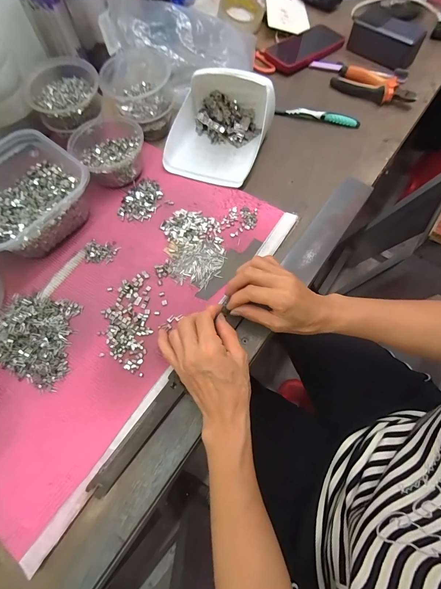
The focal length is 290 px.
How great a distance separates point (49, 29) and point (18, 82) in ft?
0.341

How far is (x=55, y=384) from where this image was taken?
358 mm

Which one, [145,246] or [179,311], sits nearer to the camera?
[179,311]

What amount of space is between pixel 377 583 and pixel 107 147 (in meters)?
0.615

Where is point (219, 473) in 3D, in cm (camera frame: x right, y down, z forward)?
(-0.1, 17.4, 28.1)

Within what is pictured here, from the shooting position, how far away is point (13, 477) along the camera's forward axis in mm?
318

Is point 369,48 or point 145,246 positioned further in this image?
point 369,48

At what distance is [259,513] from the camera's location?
277 mm

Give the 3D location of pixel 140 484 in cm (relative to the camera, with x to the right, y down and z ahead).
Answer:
(-9.0, 21.4, 32.3)

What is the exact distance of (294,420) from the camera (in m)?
0.536

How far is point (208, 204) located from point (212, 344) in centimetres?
24.9

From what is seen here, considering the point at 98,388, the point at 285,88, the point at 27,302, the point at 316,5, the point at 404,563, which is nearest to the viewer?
the point at 404,563

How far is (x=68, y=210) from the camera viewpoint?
1.341ft

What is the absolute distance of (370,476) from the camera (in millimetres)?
325

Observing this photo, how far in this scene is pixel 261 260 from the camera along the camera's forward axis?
0.360m

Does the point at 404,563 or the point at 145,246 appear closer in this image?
the point at 404,563

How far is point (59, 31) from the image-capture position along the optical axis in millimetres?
481

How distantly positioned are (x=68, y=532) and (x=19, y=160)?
20.32 inches

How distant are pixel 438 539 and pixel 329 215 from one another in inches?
14.89

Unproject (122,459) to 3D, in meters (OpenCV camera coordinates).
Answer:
(-0.108, 0.183, 0.318)

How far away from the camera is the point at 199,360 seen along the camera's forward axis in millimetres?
301

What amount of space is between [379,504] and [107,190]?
528 millimetres

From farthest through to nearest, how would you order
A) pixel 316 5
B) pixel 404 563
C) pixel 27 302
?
1. pixel 316 5
2. pixel 27 302
3. pixel 404 563
